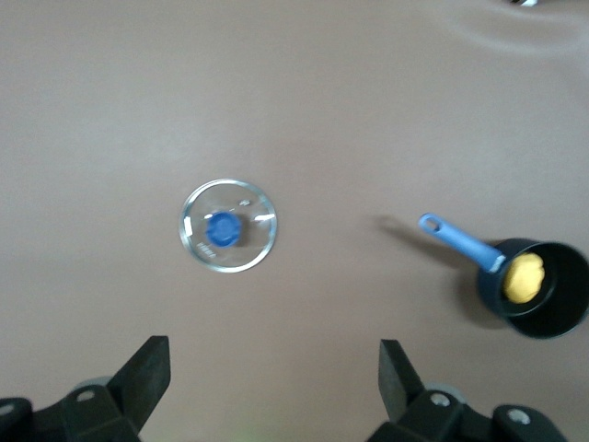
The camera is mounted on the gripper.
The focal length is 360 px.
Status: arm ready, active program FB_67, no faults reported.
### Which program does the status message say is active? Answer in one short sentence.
The active program is FB_67.

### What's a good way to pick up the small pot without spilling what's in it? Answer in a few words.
By its handle, keeping it level

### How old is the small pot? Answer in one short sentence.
I can't tell the pot's age from a photo.

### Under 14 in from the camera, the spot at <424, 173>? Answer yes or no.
No.

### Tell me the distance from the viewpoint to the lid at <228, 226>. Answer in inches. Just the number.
23.9

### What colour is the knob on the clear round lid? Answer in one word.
Blue

